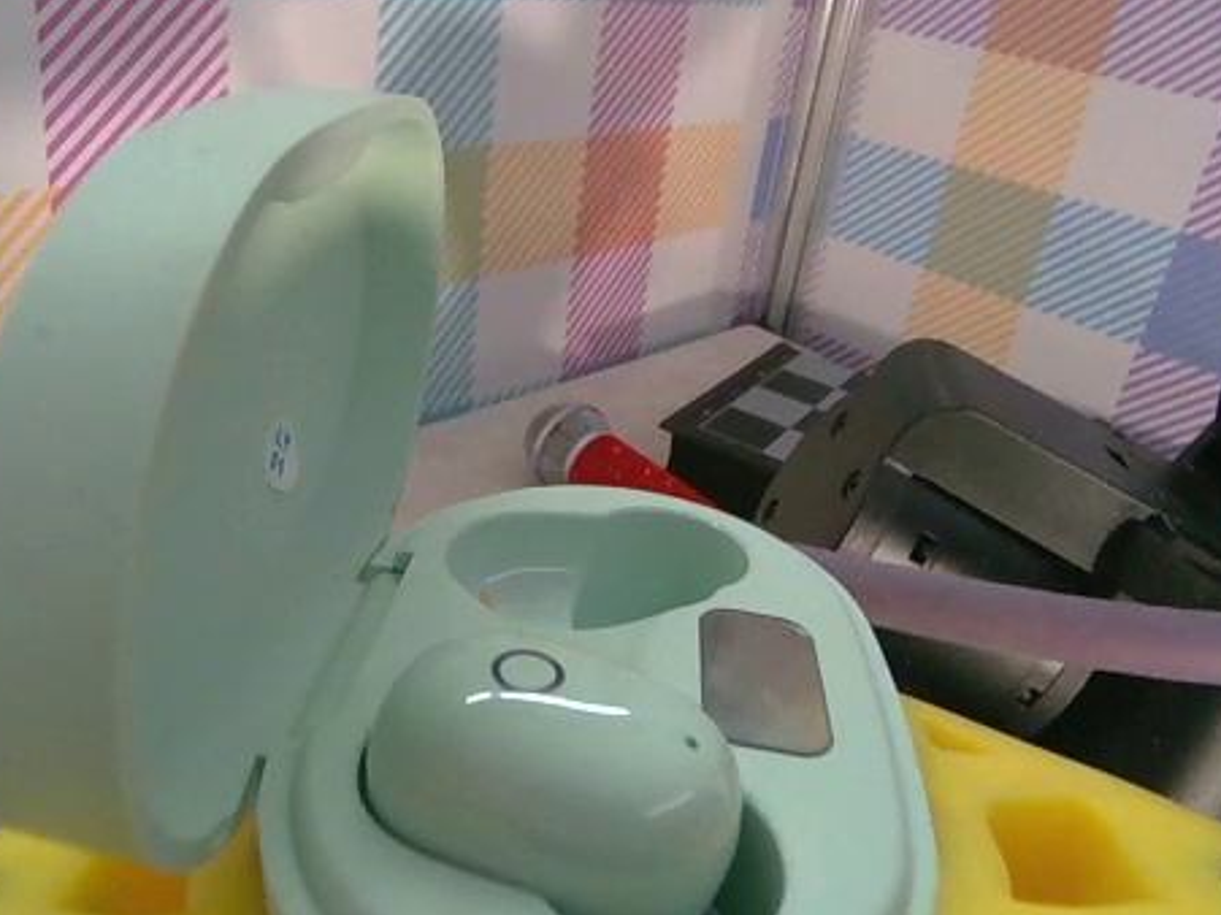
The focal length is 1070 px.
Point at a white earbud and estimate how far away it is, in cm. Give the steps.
Pixel: (545, 770)
Opposite edges: (391, 691), (729, 862)
Apparent span = sqrt((729 - 391)^2 + (862 - 691)^2) = 379 px
Actual span: about 2.1 cm
Distance = focal length * actual span / apparent span = 1070 * 2.1 / 379 = 5.9 cm
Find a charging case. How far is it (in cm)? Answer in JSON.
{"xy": [106, 499], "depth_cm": 4.8}
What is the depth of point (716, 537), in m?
0.093
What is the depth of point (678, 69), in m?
0.765
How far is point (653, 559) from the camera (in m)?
0.094
